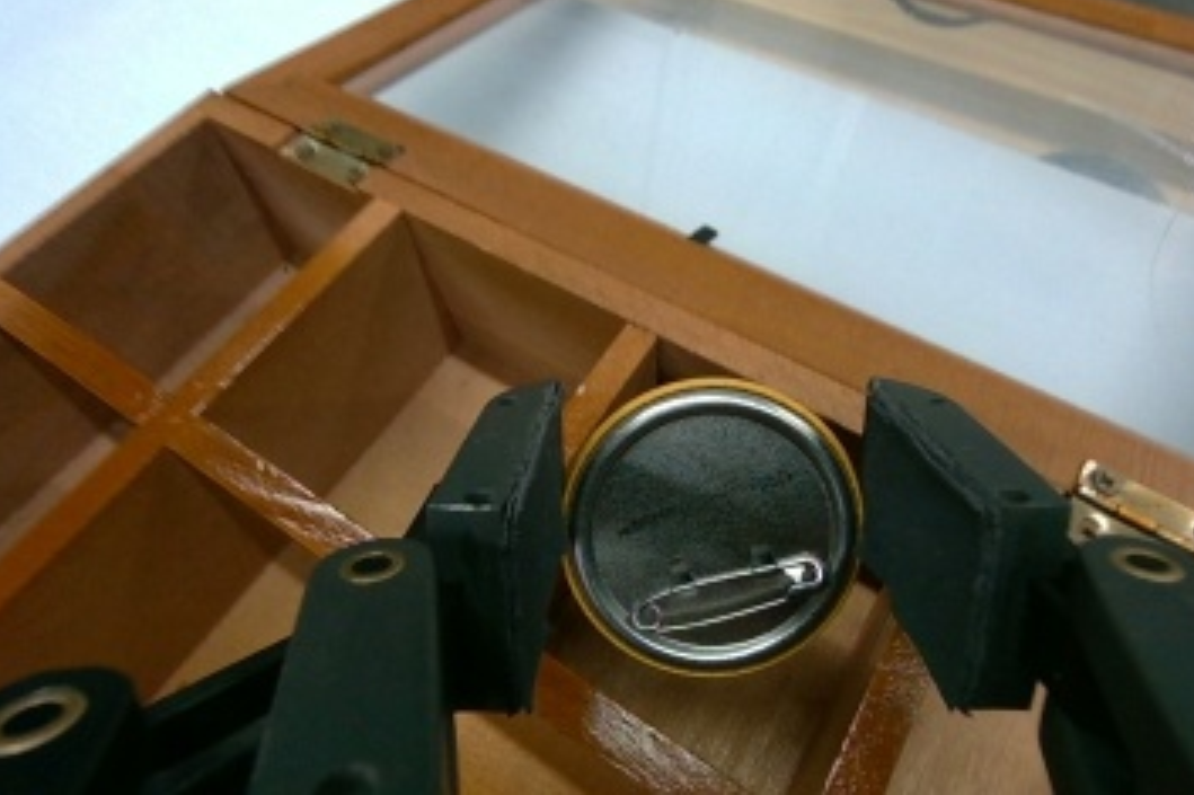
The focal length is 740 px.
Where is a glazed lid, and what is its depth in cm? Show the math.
Location: (715, 502)
Edges: (712, 380), (712, 671)
Size in pixels = 671 - 380 = 291 px
Physical size ~ 3.6 cm
Depth = focal length * physical size / size in pixels = 740 * 3.6 / 291 = 9.2 cm
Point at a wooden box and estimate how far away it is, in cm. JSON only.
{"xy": [231, 346], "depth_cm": 13.8}
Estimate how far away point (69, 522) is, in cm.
12.2
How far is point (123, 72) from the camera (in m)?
0.268
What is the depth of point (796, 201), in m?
0.214
